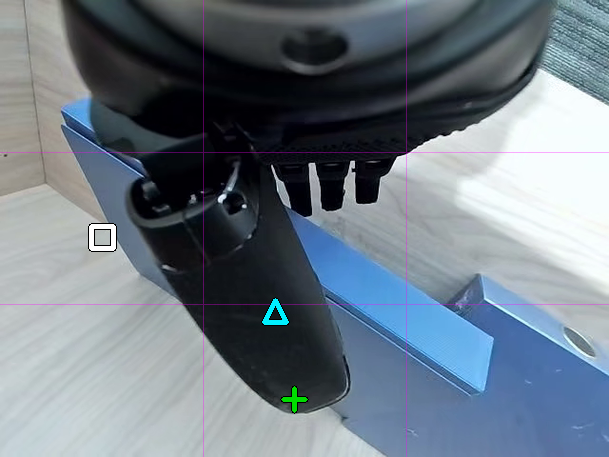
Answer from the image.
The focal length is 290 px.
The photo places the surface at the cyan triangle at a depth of 68 mm.
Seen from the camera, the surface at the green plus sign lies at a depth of 83 mm.
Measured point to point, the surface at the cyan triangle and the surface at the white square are 413 mm apart.
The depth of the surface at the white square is 389 mm.
